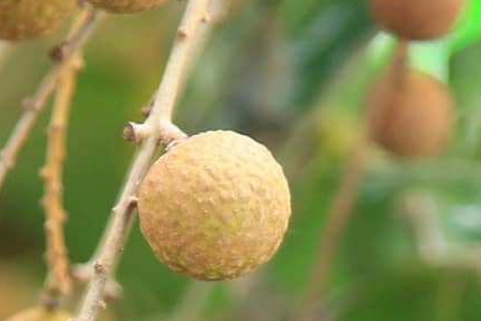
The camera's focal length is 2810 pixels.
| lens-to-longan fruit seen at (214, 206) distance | 39.8 cm |
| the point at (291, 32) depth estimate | 63.1 cm |
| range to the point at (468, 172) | 64.9 cm |
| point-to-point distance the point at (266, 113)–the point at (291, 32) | 2.1 cm |
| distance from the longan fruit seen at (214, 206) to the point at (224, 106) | 25.7 cm |
